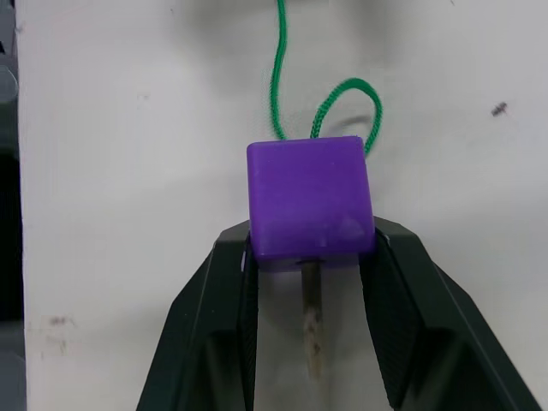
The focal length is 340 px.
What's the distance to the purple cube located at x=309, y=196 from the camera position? 3.1 inches
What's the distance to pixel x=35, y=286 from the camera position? 3.9 inches
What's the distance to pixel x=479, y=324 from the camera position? 2.4 inches
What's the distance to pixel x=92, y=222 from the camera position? 4.1 inches
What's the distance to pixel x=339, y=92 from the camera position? 4.4 inches
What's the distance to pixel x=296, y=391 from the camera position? 3.2 inches
